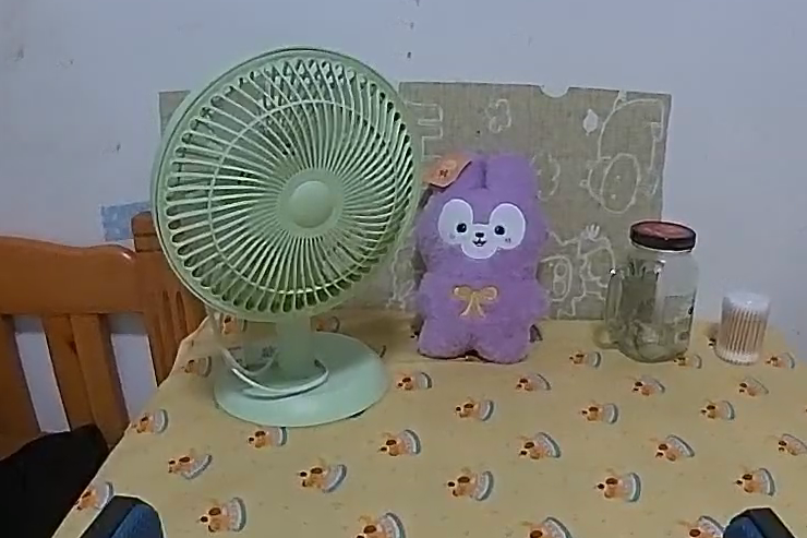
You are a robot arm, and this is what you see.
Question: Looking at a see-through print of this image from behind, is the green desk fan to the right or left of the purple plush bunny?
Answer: right

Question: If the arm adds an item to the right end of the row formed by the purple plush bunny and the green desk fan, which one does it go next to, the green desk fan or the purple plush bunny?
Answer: the purple plush bunny

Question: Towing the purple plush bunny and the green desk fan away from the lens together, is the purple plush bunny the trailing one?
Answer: no

